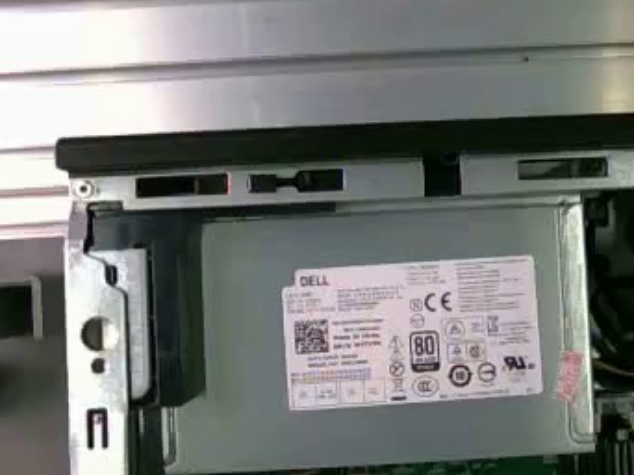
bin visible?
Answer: Nope.
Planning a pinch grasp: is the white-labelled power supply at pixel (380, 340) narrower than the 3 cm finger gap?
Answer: Nope.
